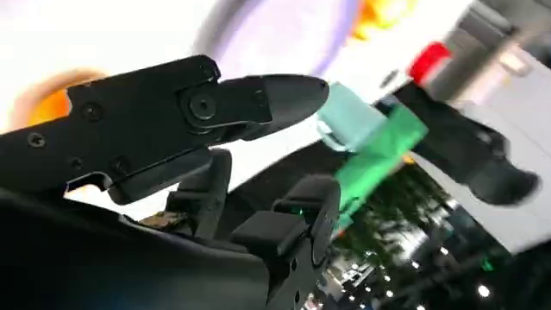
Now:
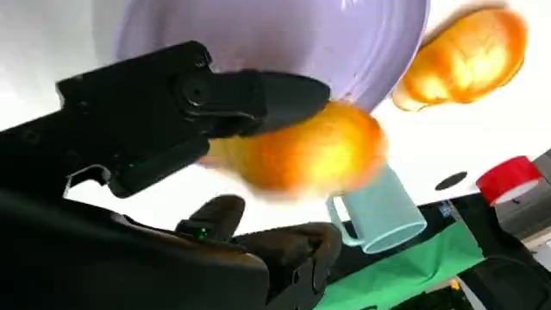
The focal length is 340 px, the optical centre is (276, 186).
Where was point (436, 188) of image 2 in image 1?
[380, 88]
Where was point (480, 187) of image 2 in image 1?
[409, 75]
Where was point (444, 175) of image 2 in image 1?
[383, 77]
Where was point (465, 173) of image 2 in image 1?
[396, 72]
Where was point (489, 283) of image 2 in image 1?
[435, 148]
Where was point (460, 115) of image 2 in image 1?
[386, 32]
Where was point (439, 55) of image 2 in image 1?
[369, 8]
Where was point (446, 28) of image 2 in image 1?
out of view
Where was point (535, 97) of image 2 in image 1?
[432, 0]
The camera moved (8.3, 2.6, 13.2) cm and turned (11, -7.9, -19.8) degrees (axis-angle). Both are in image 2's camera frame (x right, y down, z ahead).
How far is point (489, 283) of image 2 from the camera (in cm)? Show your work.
Match in image 1: (435, 148)
Lens distortion: small
Without the rotation = (435, 148) rotated by (-11, 7.9, 19.8) degrees = (491, 282)
Disparity in x = 491 − 489 = 2 px, too small to triangulate
Depth by eye ≈ 121.6 cm
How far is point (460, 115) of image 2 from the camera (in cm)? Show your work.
Match in image 1: (386, 32)
Lens distortion: small
Without the rotation = (386, 32) rotated by (-11, 7.9, 19.8) degrees = (468, 150)
Disparity in y = 150 − 115 = 35 px
Pixels from centre = 150 − 186 = -36 px
Depth = (focal length × move down − pixels from centre × move ahead) ÷ disparity = (340 × 2.6 − (-36) × 13.2) ÷ 35 = (884 − (-475.2)) ÷ 35 = 1359.2 ÷ 35 = 38.8 cm
